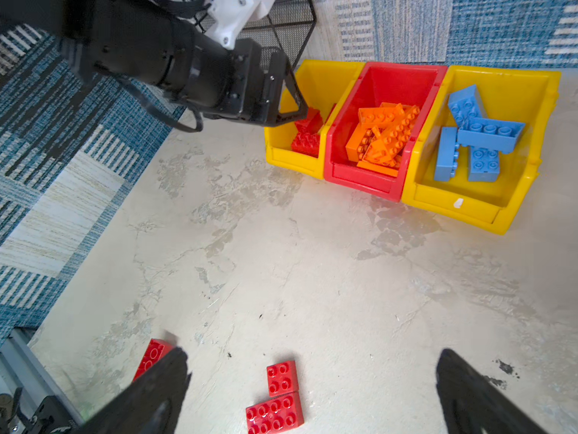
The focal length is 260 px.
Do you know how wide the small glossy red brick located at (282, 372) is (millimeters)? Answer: 36 mm.
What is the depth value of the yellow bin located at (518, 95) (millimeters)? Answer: 320 mm.
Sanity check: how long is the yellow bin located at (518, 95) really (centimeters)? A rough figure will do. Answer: 18 cm.
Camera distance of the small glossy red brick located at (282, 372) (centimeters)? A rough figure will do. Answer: 31 cm.
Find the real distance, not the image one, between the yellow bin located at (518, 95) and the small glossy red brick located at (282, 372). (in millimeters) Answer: 435 mm.
